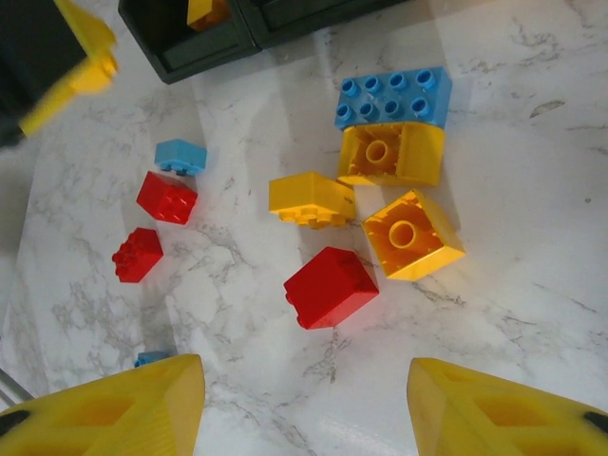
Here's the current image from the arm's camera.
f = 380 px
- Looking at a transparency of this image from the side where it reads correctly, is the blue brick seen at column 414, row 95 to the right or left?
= right
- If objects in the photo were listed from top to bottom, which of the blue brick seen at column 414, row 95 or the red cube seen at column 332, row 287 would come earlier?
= the blue brick
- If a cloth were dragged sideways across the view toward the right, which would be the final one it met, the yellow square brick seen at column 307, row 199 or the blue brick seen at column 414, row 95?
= the blue brick
